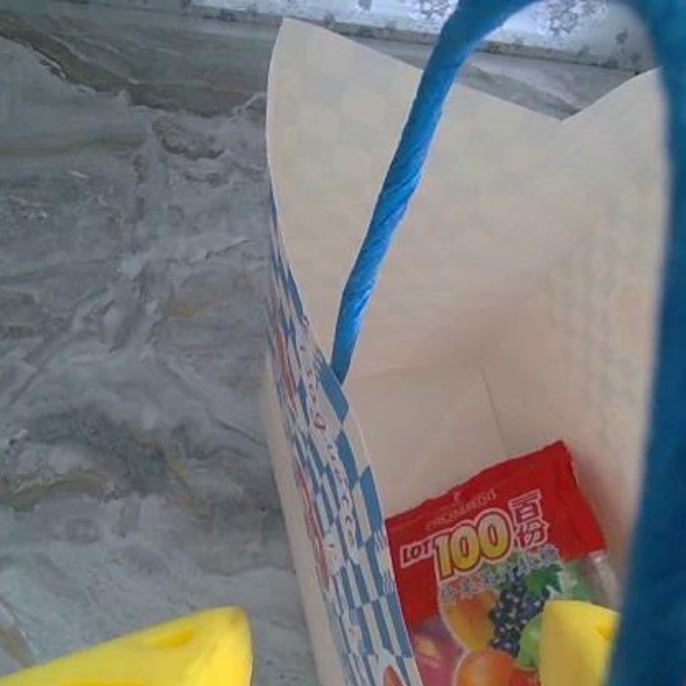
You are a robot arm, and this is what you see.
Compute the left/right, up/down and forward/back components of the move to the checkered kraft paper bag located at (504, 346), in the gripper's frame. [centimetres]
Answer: 7.0 right, 7.2 down and 30.5 forward
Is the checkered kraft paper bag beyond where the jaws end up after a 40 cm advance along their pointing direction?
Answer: Nope
